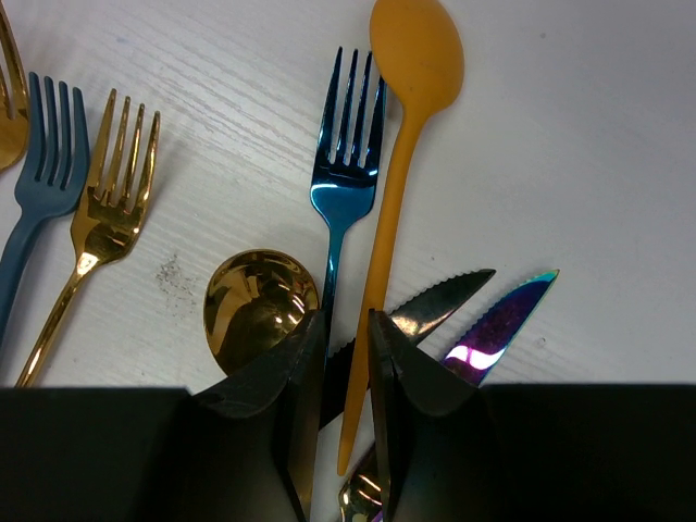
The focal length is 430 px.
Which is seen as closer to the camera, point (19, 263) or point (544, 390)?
point (544, 390)

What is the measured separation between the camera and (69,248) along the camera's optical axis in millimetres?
155

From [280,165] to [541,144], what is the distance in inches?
3.86

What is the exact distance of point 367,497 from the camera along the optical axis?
0.159 meters

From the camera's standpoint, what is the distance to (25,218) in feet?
0.495

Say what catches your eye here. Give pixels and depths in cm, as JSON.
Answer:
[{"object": "orange spoon", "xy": [415, 56], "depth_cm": 14.5}, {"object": "blue fork", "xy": [346, 163], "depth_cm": 15.6}]

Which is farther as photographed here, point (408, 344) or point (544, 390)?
point (408, 344)

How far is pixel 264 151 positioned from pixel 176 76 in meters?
0.042

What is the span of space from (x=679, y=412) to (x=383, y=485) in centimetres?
13.5

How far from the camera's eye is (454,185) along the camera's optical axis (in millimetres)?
160

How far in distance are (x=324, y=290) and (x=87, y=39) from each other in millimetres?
125

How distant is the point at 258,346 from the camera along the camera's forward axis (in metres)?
0.139

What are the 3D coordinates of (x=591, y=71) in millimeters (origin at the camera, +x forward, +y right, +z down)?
(160, 93, -71)

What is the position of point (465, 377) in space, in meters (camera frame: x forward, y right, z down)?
(0.158, 0.045, 0.044)

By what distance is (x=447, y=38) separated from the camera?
147 mm

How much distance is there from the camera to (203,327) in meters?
0.158

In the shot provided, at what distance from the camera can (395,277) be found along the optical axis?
16.0cm
